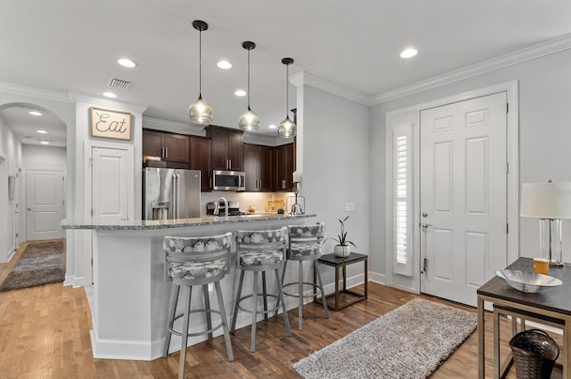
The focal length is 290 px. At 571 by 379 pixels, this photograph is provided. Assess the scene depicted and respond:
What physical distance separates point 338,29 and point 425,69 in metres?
1.45

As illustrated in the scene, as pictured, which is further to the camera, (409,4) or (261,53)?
(261,53)

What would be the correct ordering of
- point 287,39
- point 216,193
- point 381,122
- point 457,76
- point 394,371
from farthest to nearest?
point 216,193 → point 381,122 → point 457,76 → point 287,39 → point 394,371

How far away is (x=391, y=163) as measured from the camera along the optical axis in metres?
4.05

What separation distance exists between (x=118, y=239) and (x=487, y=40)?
373cm

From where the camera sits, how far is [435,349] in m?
2.34

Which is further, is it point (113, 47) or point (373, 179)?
point (373, 179)

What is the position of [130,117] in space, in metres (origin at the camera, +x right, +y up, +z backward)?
(-2.44, 1.13, -4.48)

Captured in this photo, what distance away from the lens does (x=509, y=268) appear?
216 cm

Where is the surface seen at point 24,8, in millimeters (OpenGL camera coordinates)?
(-1981, 1373, -2172)

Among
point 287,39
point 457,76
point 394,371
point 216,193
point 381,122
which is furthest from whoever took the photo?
point 216,193

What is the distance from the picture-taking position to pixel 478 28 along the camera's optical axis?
254cm

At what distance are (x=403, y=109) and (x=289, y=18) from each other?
2241 mm

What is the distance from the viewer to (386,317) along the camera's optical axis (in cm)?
298

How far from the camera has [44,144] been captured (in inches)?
311

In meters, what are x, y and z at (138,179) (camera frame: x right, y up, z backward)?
(-2.33, 0.16, -4.51)

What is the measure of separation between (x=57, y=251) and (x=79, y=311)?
4180 mm

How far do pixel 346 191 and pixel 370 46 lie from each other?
1821 mm

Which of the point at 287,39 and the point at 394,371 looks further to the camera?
the point at 287,39

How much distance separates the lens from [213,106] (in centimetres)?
463

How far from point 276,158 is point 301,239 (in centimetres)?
401

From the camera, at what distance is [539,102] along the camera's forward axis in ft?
9.36

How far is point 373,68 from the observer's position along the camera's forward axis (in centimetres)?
334
